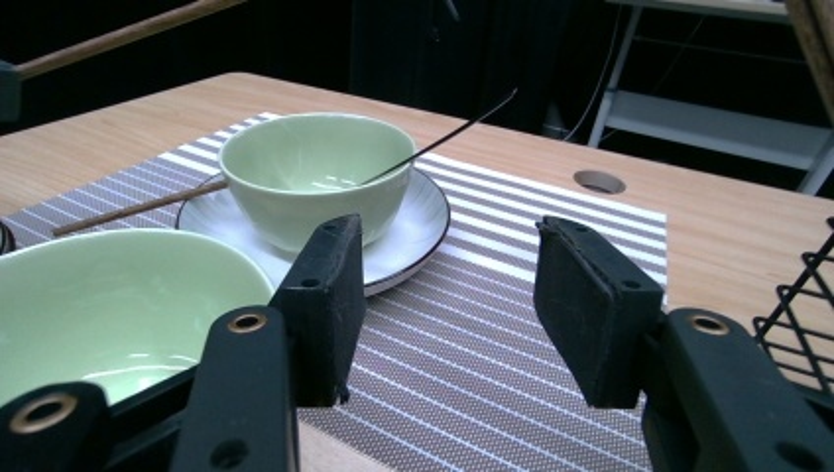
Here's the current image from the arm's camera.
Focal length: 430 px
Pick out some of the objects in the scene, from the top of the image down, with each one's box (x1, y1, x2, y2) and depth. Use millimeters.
white metal shelf: [588, 0, 834, 195]; 1436 mm
striped placemat: [4, 114, 667, 470]; 227 mm
light green bowl: [218, 114, 415, 254]; 317 mm
white plate: [175, 169, 450, 297]; 312 mm
light green bowl: [0, 230, 271, 405]; 171 mm

